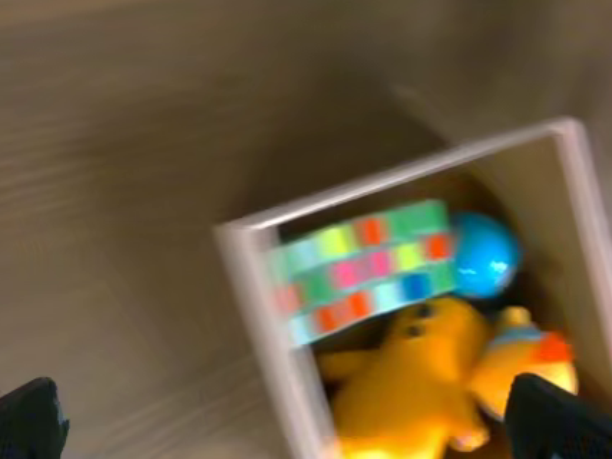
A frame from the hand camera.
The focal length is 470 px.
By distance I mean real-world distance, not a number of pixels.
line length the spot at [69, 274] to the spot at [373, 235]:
18 cm
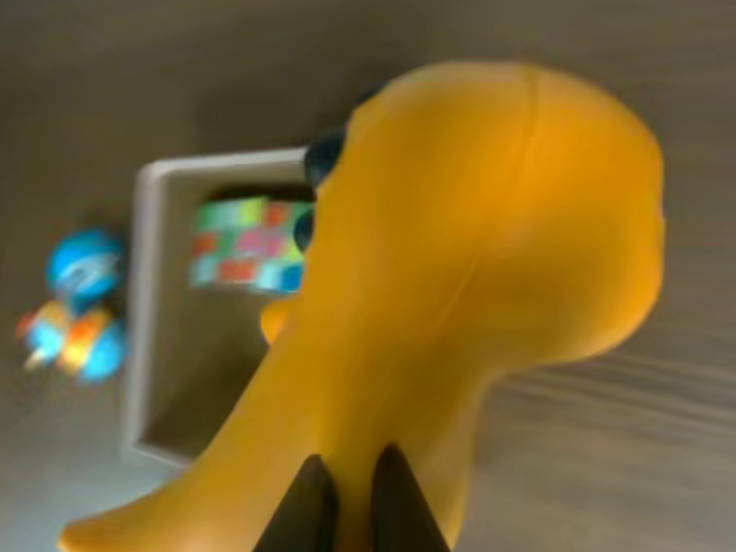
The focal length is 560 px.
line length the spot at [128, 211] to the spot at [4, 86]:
29 cm
